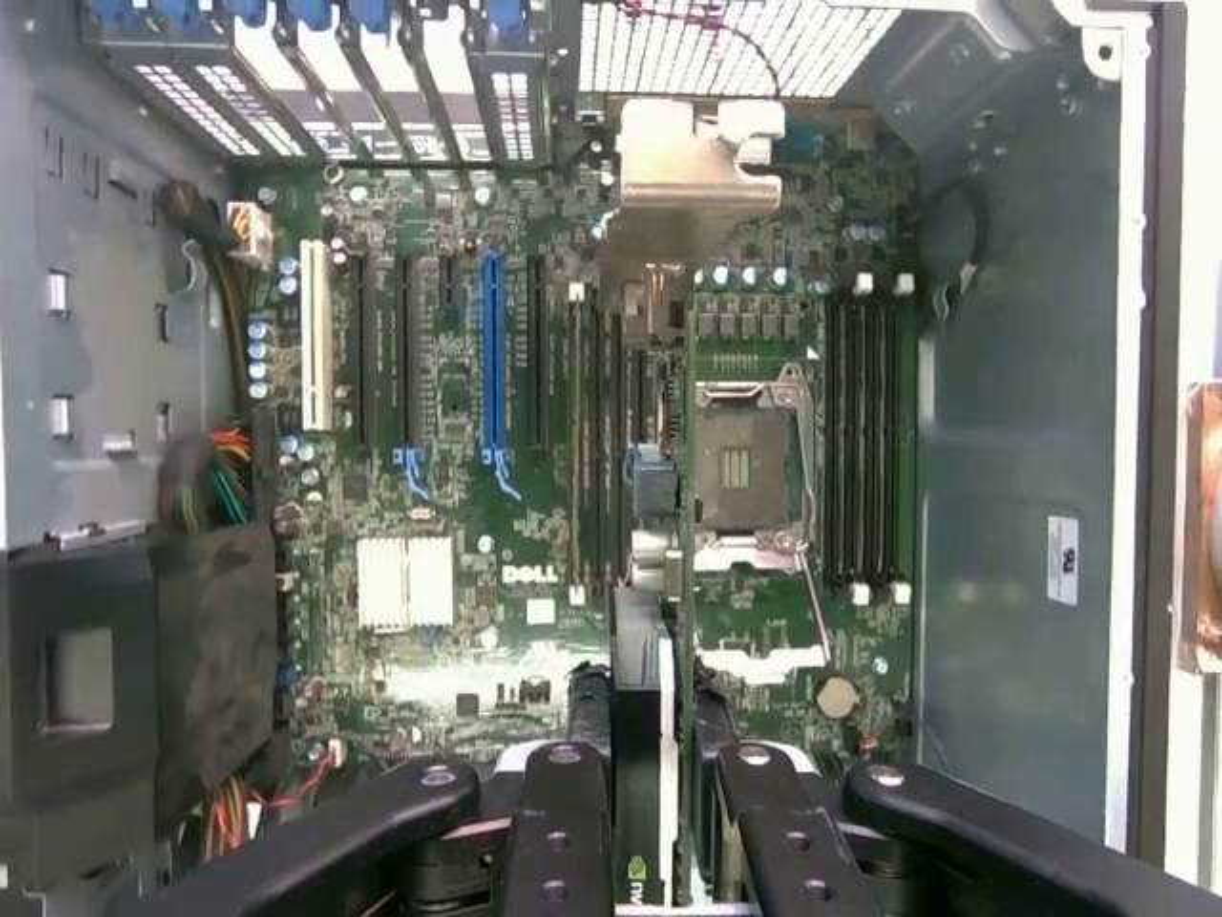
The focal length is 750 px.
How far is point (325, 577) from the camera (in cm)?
35.5
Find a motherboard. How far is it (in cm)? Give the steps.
Pixel: (468, 402)
Edge pixels: (279, 451), (911, 438)
Span in the image = √((911 − 279)² + (451 − 438)²) = 632 px
Actual span ≈ 30.3 cm
Distance from the camera = focal length × actual span / span in the image = 750 × 30.3 / 632 = 36.0 cm
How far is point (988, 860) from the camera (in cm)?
8.4
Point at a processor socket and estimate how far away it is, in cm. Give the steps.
Pixel: (753, 425)
Edge pixels: (754, 383), (754, 566)
Span in the image = 566 − 383 = 183 px
Actual span ≈ 8.8 cm
Distance from the camera = focal length × actual span / span in the image = 750 × 8.8 / 183 = 36.1 cm
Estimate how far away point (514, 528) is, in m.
0.360
